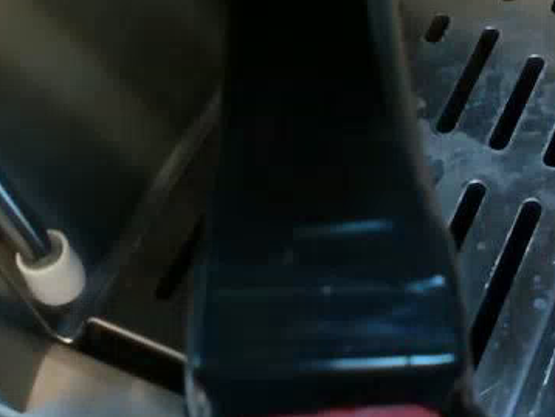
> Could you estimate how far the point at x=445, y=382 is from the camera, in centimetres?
Looks like 8.3 cm.
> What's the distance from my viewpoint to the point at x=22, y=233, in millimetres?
Estimated at 207 mm.
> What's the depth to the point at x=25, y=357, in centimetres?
23.6 cm, roughly.
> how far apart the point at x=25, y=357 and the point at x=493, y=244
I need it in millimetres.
Roughly 123 mm.
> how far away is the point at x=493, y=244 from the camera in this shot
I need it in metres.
I'd say 0.245 m.
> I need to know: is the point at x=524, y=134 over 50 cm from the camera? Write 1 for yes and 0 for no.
0
